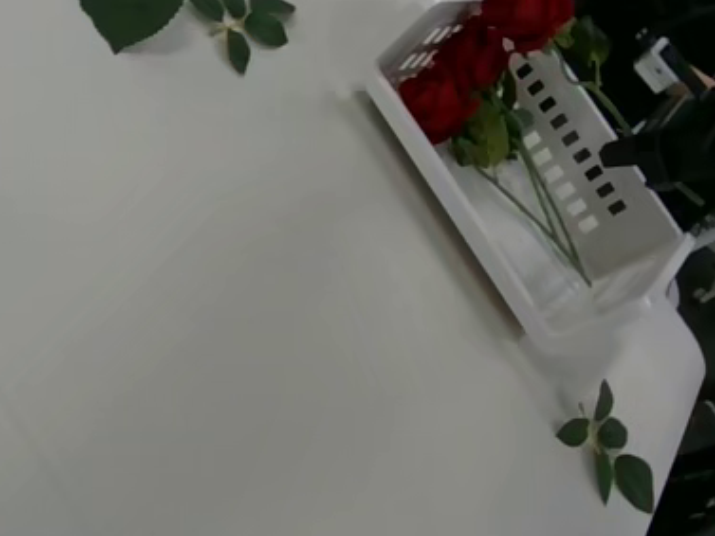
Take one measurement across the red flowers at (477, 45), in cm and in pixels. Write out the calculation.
Physical span ≈ 6.5 cm
Edge pixels: (459, 27), (503, 71)
Span in the image = √((503 - 459)² + (71 - 27)²) = 62 px
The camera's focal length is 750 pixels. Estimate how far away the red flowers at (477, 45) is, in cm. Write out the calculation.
Depth = focal length × physical span / span in the image = 750 × 6.5 / 62 = 78.6 cm
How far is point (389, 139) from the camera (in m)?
0.776
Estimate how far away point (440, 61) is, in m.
0.766
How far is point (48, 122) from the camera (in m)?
0.507
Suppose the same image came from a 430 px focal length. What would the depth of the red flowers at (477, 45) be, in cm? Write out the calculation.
Depth = focal length × physical span / span in the image = 430 × 6.5 / 62 = 45.1 cm
